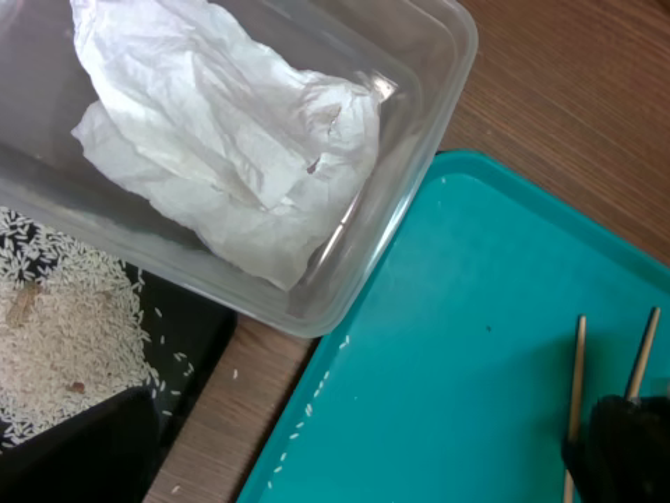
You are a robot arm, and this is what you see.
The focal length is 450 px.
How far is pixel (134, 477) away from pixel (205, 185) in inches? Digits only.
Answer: 8.9
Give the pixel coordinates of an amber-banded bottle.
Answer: Can't see any amber-banded bottle
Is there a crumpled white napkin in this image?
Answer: Yes
